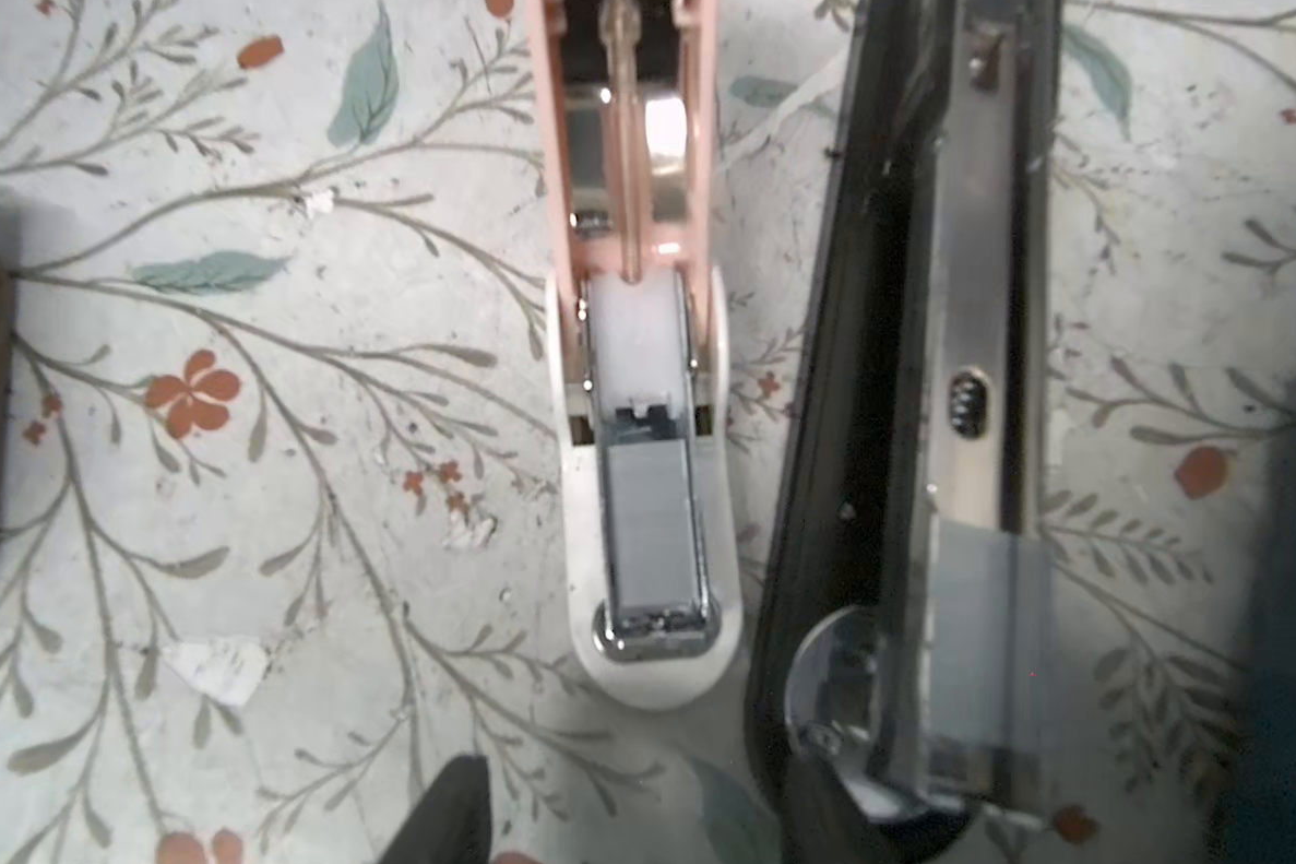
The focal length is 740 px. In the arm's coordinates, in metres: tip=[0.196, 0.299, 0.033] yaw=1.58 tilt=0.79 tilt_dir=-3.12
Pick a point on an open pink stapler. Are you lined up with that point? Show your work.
Open pink stapler: pixel (615, 82)
Going straight down, the gripper lands at: (632, 767)
Gap right in the picture ≈ -0.002 m
Gap up in the picture ≈ 0.083 m
Picture right, in the arm's axes = (cos(yaw), sin(yaw)) = (cos(1.58), sin(1.58)) = (-0.009, 1.000)
Picture up, in the arm's axes = (-sin(yaw), cos(yaw)) = (-1.000, -0.009)
Move = gap right · picture right + gap up · picture up = -0.002 · (-0.009, 1.000) + 0.083 · (-1.000, -0.009) = (-0.083, -0.003) m
New position = tip + move = (0.196, 0.299) + (-0.083, -0.003) = (0.113, 0.296) m
Length of the move = √((-0.083)² + (-0.003)²) = 0.083 m
Lined up (within 0.02 m)? 0.083 ≥ 0.02, so no
